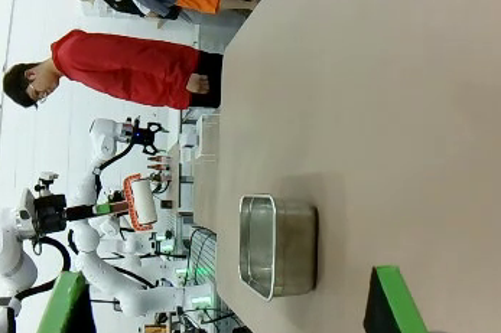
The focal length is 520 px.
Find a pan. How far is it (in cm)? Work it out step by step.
Position in the image: (277, 245)
Endpoints: (278, 198), (278, 297)
Size in the image = 297 - 198 = 99 px
Physical size ≈ 11.4 cm
Depth = focal length · physical size / size in the image = 520 · 11.4 / 99 = 59.9 cm
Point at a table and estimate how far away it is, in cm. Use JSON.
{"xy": [498, 49], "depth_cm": 30.7}
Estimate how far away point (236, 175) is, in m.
1.064
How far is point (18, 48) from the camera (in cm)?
457.9
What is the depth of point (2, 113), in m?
4.407
